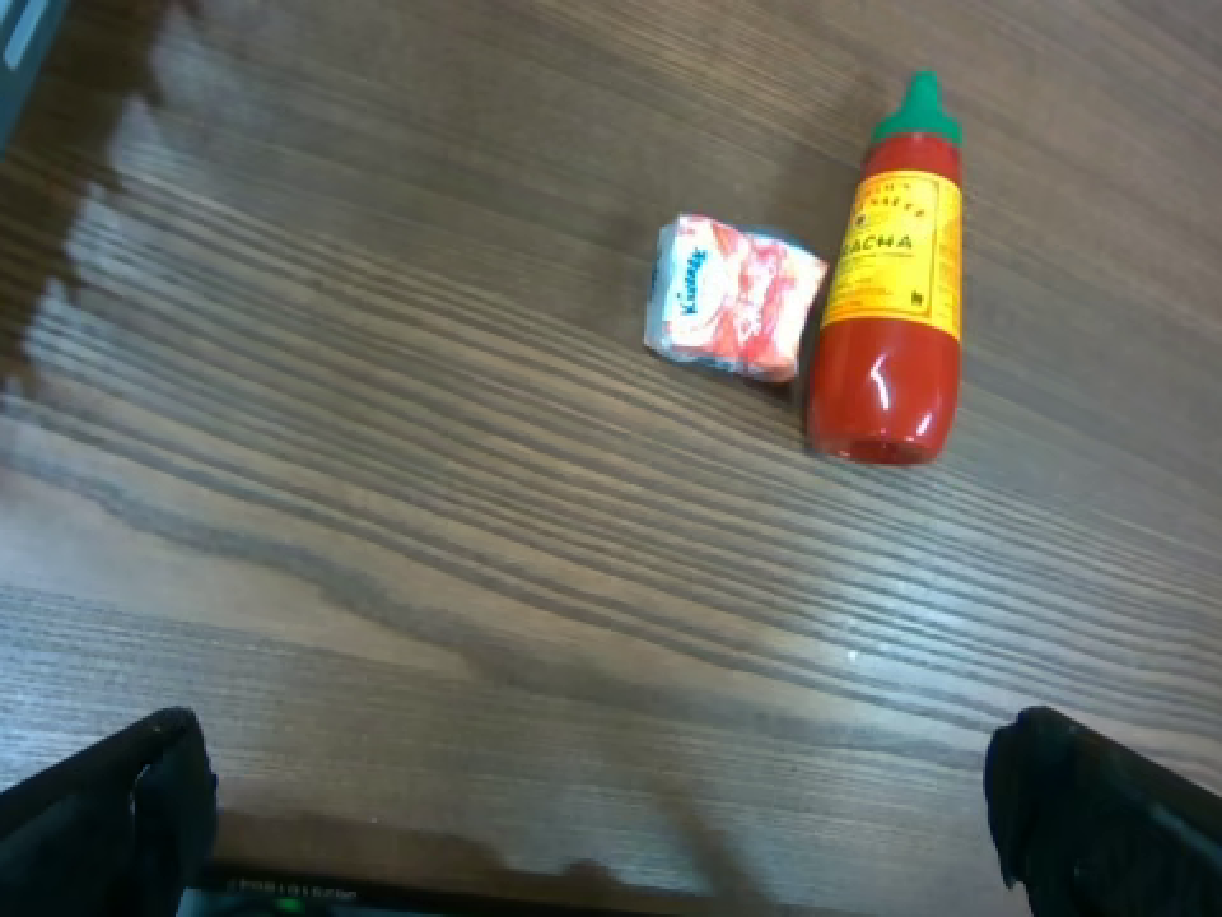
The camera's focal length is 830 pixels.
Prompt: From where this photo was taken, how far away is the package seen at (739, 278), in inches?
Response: approximately 13.2 in

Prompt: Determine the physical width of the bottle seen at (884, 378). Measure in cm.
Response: approximately 5.1 cm

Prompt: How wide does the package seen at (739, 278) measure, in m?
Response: approximately 0.066 m

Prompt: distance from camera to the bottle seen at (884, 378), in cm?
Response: approximately 33.4 cm

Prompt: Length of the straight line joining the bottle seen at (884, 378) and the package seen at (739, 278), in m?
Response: approximately 0.071 m

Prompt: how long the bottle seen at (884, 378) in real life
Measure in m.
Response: approximately 0.177 m

